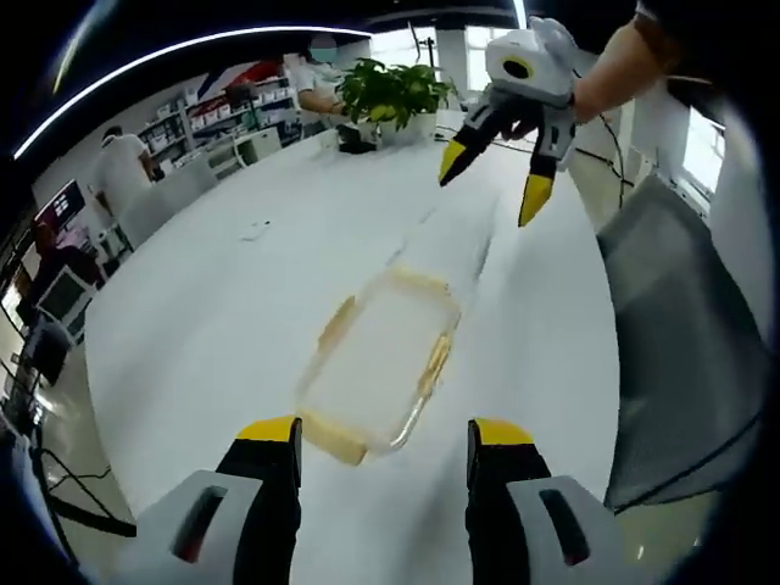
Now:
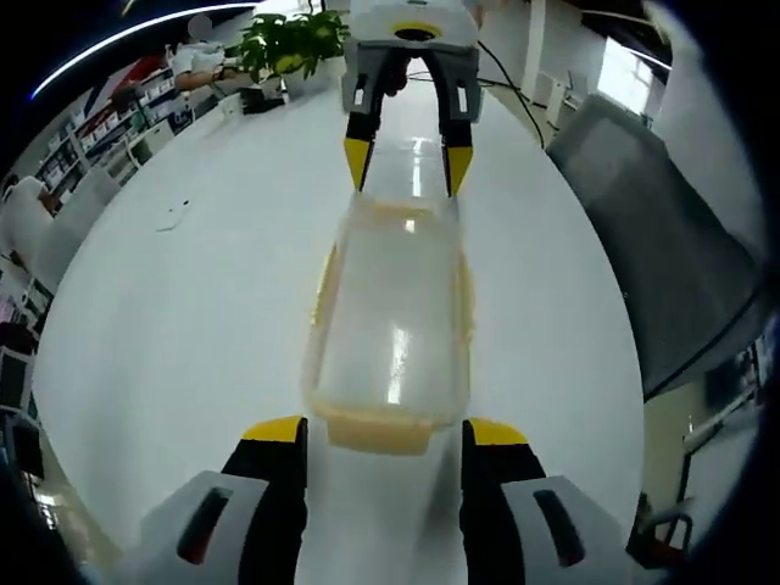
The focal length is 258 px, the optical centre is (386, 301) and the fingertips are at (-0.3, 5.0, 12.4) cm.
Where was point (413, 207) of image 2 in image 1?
[434, 279]
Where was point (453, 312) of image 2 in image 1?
[424, 372]
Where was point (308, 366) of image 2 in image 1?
[303, 379]
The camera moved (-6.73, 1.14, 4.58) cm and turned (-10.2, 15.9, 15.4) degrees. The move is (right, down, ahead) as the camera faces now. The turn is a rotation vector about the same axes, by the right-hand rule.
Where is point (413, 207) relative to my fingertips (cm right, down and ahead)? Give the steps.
Match in image 1: (434, 279)
Lens distortion: small
With the camera's turn undone = (434, 279) rotated by (10.2, -15.9, -15.4) degrees = (349, 230)
Disparity in x = 349 - 413 = -64 px
Pixels from centre = 349 - 386 = -37 px
Depth = (focal length × move right - pixels from centre × move ahead) / disparity = (258 × (-6.73) - (-37) × 4.58) / (-64) = (-1736.34 - (-169.46)) / (-64) = -1566.88 / (-64) = 24.5 cm
Right of the camera ≈ 2.8 cm
Down from the camera ≈ -9.4 cm
From the fingertips = (right, down, depth) - fingertips = (2.8, -9.4, 24.5) - (-0.3, 5.0, 12.4) = (3.1, -14.4, 12.1) cm
Would the fingertips close on that exact spot? no
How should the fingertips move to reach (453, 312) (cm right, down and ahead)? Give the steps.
Match in image 1: (424, 372)
Lens distortion: small
With the camera's turn undone = (424, 372) rotated by (10.2, -15.9, -15.4) degrees = (363, 322)
Disparity in x = 363 - 453 = -90 px
Pixels from centre = 363 - 386 = -23 px
Depth = (focal length × move right - pixels from centre × move ahead) / disparity = (258 × (-6.73) - (-23) × 4.58) / (-90) = (-1736.34 - (-105.34)) / (-90) = -1631 / (-90) = 18.1 cm
Right of the camera ≈ 4.9 cm
Down from the camera ≈ 0.8 cm
From the fingertips = (right, down, depth) - fingertips = (4.9, 0.8, 18.1) - (-0.3, 5.0, 12.4) = (5.2, -4.2, 5.7) cm
Would the fingertips close on that exact spot? no
